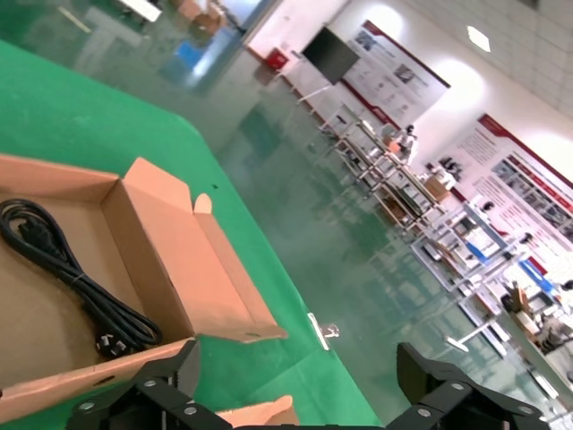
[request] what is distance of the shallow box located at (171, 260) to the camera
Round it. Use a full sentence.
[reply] The camera depth at the shallow box located at (171, 260) is 0.4 m.
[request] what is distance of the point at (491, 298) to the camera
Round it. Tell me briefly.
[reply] The camera depth at the point at (491, 298) is 4.5 m.
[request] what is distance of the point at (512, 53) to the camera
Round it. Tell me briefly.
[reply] The camera depth at the point at (512, 53) is 5.0 m.
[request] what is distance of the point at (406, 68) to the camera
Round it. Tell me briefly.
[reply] The camera depth at the point at (406, 68) is 6.2 m.
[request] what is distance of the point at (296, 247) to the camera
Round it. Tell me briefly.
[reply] The camera depth at the point at (296, 247) is 2.8 m.
